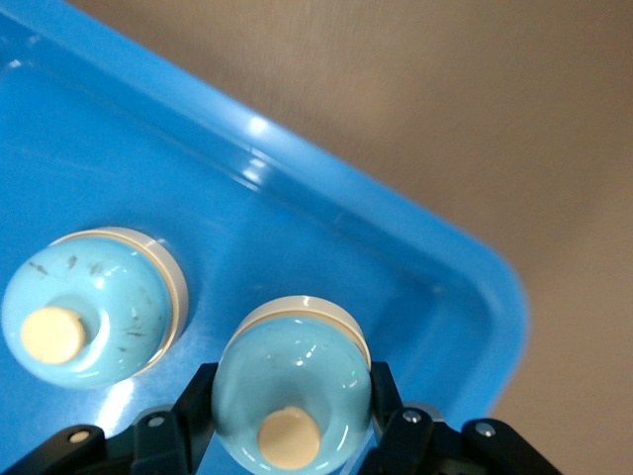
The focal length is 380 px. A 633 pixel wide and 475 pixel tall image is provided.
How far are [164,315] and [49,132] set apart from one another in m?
0.093

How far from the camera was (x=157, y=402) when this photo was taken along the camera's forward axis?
0.177m

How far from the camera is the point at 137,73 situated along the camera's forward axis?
0.135 meters

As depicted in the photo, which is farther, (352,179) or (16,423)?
(16,423)

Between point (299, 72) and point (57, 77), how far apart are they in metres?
0.101

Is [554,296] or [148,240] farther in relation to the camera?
[554,296]

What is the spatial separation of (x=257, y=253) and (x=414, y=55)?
11.2 cm

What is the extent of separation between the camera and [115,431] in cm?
17.8

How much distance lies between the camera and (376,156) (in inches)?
6.80

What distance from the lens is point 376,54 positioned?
0.168 meters

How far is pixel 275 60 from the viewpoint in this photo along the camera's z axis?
0.166 m

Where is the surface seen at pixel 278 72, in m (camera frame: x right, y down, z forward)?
(-0.018, -0.073, 0.167)

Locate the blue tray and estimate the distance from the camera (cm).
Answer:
[296,187], 15.0 cm

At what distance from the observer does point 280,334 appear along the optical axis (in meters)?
0.125

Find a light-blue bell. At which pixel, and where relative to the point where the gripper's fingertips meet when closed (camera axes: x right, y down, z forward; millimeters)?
(296, 366), offset (4, -20, -44)

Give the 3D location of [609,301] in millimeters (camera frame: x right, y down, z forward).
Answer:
(143, 31, 186)

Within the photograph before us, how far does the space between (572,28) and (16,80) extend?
9.51 inches

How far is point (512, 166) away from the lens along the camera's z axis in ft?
0.578

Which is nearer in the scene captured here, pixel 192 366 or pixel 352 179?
pixel 352 179
